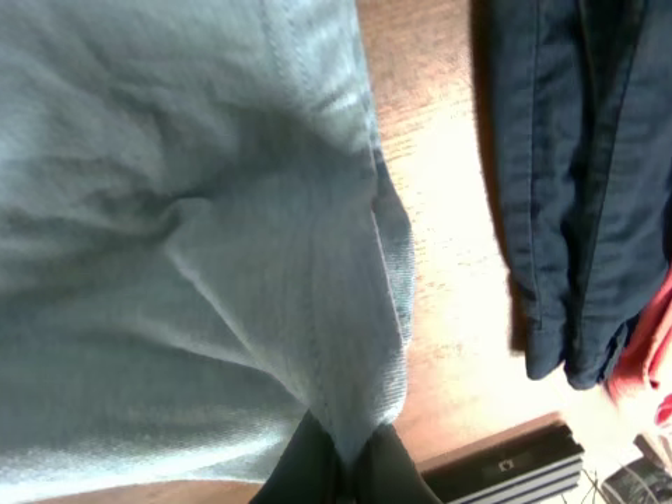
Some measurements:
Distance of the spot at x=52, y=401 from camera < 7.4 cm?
No.
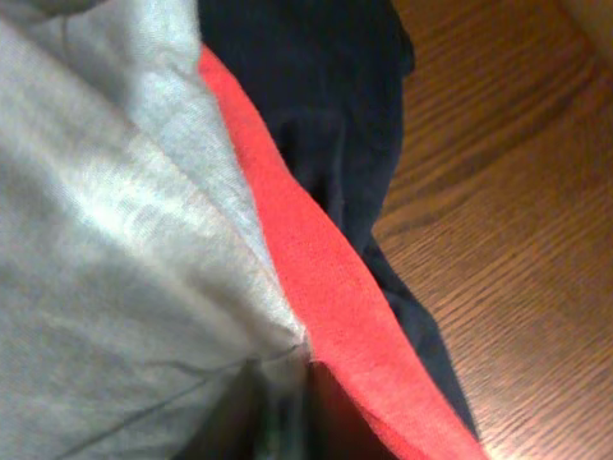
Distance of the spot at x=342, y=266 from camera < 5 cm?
No.
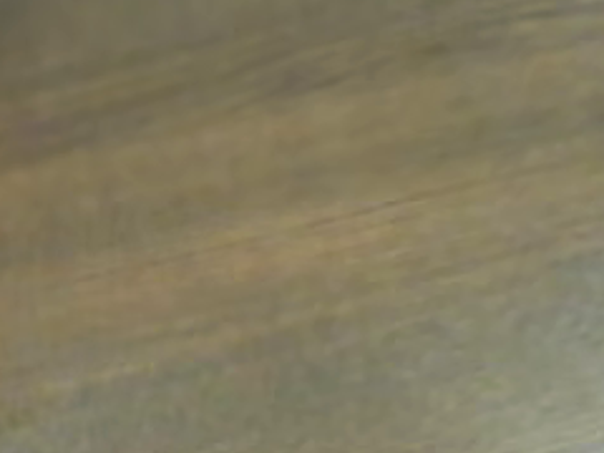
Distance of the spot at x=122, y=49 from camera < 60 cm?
Yes.
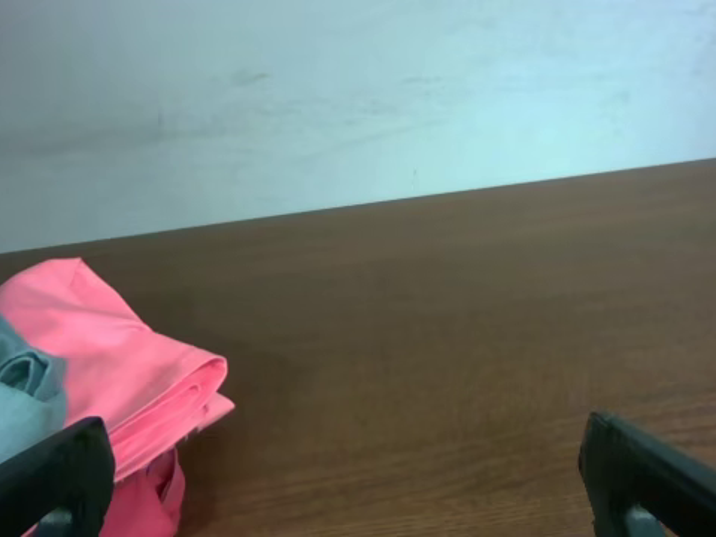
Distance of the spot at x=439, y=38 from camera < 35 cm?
No.
